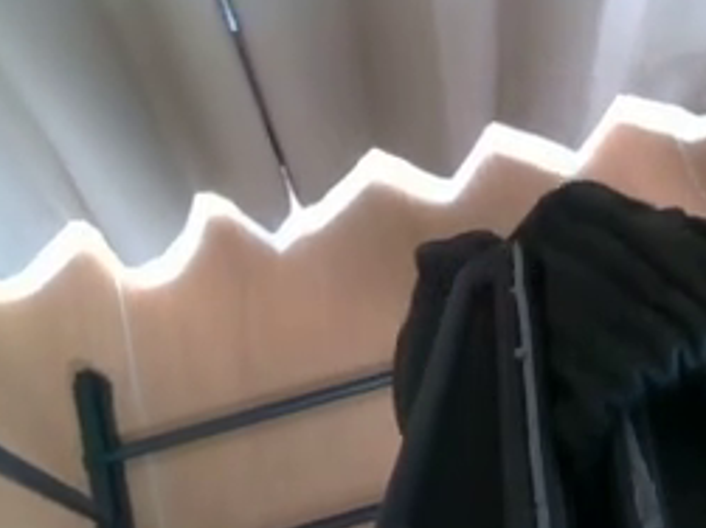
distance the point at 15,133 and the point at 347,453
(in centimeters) approx 55.9 centimeters
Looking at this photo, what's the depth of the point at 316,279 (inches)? 53.2 inches, roughly.
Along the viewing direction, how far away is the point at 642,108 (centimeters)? I'd estimate 139.8 centimeters.
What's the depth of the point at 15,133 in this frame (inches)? Close to 44.3 inches.
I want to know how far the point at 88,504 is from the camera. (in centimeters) Close to 111.9 centimeters.
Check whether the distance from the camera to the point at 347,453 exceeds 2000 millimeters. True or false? false
